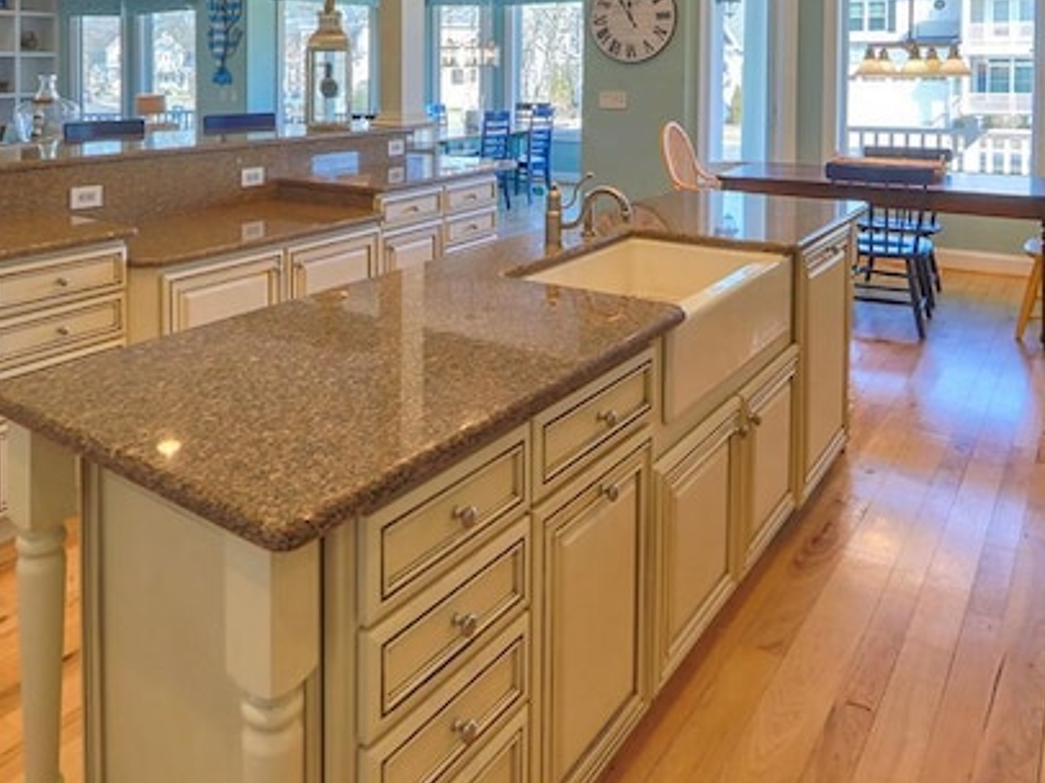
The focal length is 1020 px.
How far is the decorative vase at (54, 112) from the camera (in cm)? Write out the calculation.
Endpoints: (51, 74), (51, 141)
Real span ≈ 35.3 cm
Span in the image = 141 − 74 = 67 px
Depth = focal length × real span / span in the image = 1020 × 35.3 / 67 = 537.4 cm
